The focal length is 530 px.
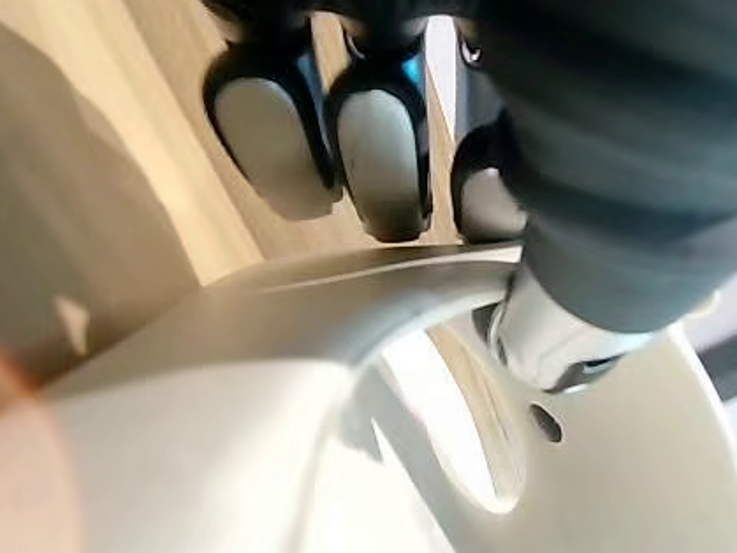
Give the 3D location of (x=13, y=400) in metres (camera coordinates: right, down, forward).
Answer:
(-0.062, 0.022, 0.104)

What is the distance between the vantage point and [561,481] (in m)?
0.144

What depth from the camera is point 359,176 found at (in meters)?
0.096

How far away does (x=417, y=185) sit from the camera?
0.098 m

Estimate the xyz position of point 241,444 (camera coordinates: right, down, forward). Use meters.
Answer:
(-0.018, 0.024, 0.081)

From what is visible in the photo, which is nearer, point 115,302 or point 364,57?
point 364,57

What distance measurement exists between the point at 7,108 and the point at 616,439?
0.473 feet

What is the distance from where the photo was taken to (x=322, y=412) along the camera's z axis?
3.37 inches

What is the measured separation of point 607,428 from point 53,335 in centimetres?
12.4

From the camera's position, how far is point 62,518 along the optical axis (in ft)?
0.249

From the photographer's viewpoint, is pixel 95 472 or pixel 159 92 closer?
pixel 95 472

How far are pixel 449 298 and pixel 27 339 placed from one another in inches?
3.01

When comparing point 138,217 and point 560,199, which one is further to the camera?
point 138,217

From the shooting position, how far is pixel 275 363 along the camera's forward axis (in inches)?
3.42

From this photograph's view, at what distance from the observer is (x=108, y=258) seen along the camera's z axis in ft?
0.364

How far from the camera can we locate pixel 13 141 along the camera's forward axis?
0.326 ft

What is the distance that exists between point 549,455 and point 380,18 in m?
0.124

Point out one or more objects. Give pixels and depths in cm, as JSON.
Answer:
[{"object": "slipper", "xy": [586, 541], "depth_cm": 14.0}]
